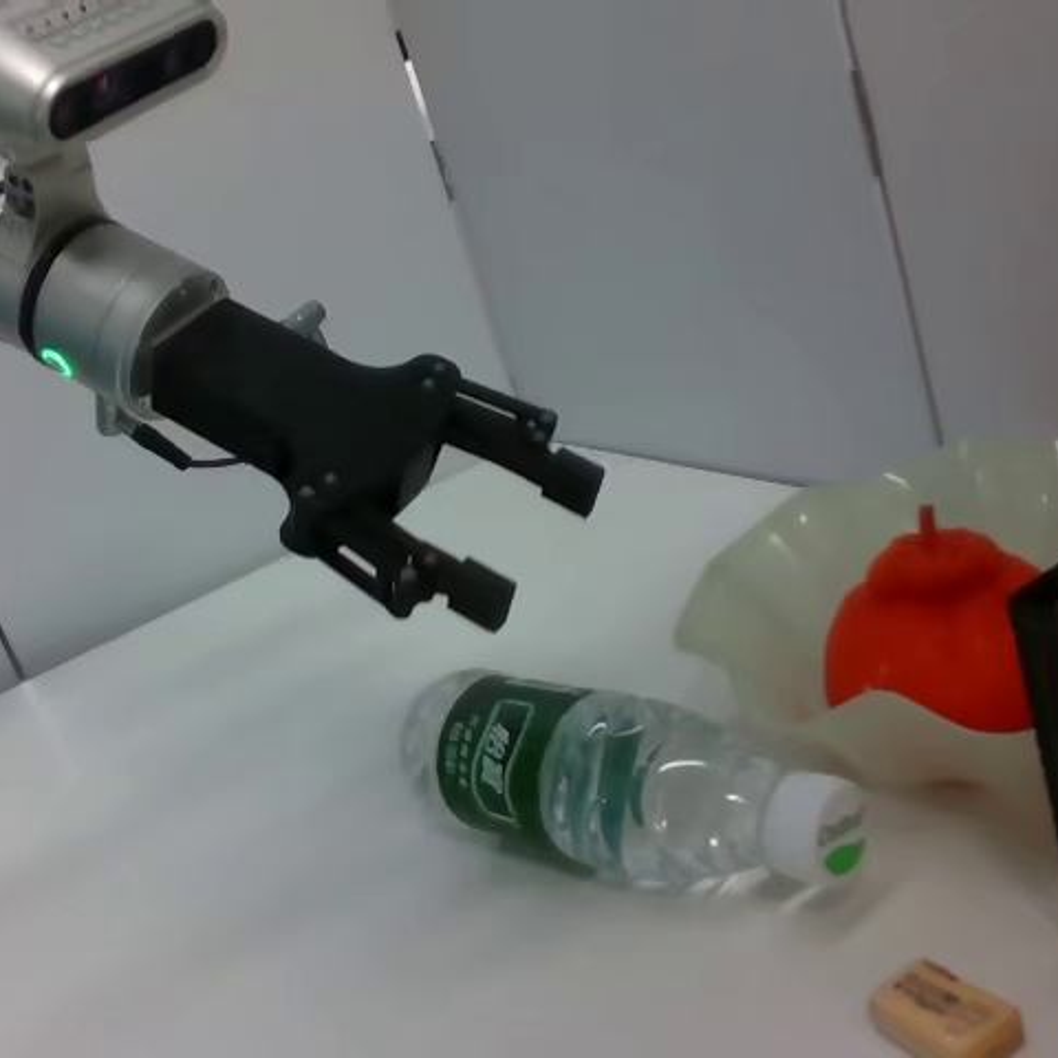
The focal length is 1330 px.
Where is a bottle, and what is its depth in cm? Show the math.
Pixel: (629, 787)
Endpoints: (601, 879), (666, 703)
Size in the image = sqrt((666 - 601)^2 + (879 - 703)^2) = 188 px
Actual size: about 6.5 cm
Distance = focal length * actual size / size in the image = 1330 * 6.5 / 188 = 46.0 cm
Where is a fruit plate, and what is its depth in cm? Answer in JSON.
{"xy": [761, 611], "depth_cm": 52.8}
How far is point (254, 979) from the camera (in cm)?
48.5
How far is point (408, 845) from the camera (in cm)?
53.2
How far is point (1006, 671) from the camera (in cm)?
43.3
